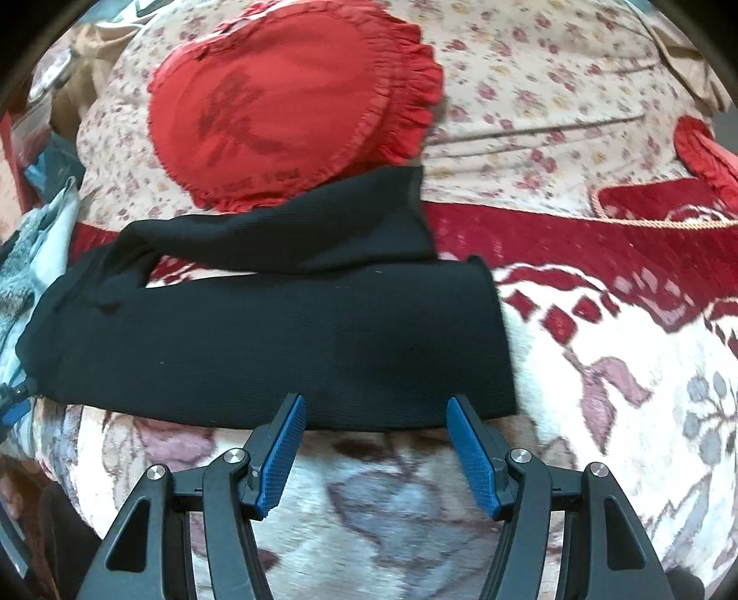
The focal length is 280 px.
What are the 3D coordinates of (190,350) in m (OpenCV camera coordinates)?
(-0.124, 0.015, 0.167)

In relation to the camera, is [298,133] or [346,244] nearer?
[346,244]

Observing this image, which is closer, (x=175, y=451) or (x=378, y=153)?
(x=175, y=451)

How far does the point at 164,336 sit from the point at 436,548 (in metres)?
0.224

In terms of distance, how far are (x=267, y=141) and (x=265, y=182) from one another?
5.8cm

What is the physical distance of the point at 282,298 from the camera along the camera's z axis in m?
0.182

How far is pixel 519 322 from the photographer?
162 millimetres

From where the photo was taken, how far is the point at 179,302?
192 mm

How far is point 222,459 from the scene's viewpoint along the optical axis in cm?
7.1

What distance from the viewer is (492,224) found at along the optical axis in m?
0.225

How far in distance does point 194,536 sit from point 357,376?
0.146 m

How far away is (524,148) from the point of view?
0.987 ft

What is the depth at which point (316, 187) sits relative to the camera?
0.336m

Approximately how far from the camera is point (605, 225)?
215mm

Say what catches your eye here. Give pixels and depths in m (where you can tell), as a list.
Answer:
- pants [258, 342]: 0.165 m
- bed [622, 416]

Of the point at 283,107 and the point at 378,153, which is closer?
the point at 283,107

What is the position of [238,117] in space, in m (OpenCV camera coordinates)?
(-0.157, -0.248, 0.240)

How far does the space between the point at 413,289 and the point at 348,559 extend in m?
0.147
